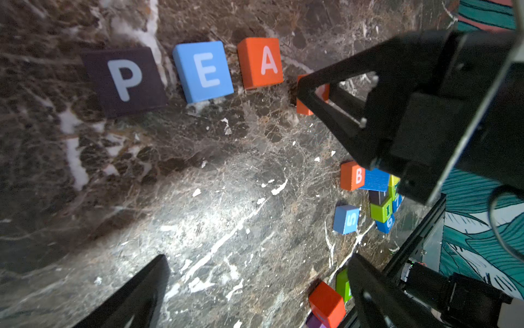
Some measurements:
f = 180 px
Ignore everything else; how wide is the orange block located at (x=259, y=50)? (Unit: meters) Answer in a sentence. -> To fit around the orange block located at (x=259, y=50), the fingers should spread 0.032 m.
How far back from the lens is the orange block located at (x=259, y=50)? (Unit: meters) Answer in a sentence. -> The camera sees the orange block located at (x=259, y=50) at a depth of 0.132 m.
